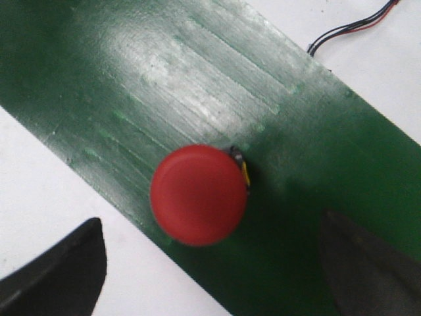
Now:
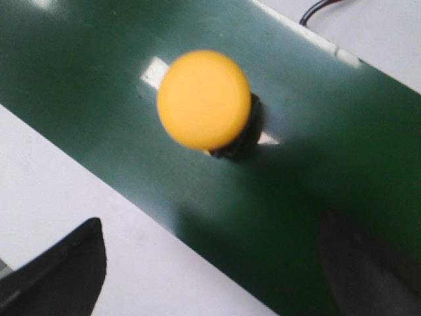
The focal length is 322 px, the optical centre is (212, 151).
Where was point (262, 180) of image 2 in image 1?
[258, 209]
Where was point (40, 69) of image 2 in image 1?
[33, 61]
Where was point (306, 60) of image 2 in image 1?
[316, 96]
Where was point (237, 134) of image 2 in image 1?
moved
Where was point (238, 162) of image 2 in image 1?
hidden
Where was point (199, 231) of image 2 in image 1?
[188, 251]
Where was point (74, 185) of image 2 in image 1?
[53, 179]
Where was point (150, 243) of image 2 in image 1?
[129, 246]
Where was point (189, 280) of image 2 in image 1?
[164, 287]
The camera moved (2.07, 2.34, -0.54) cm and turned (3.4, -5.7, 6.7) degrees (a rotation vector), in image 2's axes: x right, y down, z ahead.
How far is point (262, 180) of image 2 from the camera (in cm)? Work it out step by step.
Match in image 1: (258, 209)
Lens distortion: small
Corrected for the turn = (258, 209) rotated by (-3.4, 5.7, -6.7) degrees = (300, 222)
Parallax in y = 222 - 180 = 42 px
Pixels from centre = 222 - 151 = 71 px
Depth = (focal length · move down - pixels from centre · move ahead) / parallax = (322 · 2.34 - 71 · (-0.54)) / 42 = (753.48 - (-38.34)) / 42 = 791.82 / 42 = 18.9 cm
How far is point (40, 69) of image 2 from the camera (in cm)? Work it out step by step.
Match in image 1: (33, 61)
Lens distortion: small
Corrected for the turn = (33, 61) rotated by (-3.4, 5.7, -6.7) degrees = (67, 103)
Parallax in y = 103 - 69 = 34 px
Pixels from centre = 103 - 151 = -48 px
Depth = (focal length · move down - pixels from centre · move ahead) / parallax = (322 · 2.34 - (-48) · (-0.54)) / 34 = (753.48 - 25.92) / 34 = 727.56 / 34 = 21.4 cm
